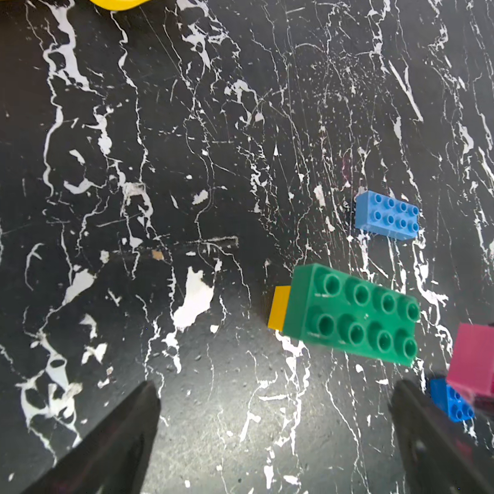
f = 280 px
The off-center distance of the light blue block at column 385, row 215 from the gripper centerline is 10 cm to the right.
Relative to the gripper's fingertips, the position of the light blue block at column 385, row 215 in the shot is higher.
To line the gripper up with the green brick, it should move 3 cm to the right and 0 cm up.
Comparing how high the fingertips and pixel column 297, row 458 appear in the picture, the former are higher.
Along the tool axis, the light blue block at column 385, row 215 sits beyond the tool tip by 19 cm.
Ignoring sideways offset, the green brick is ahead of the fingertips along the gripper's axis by 3 cm.
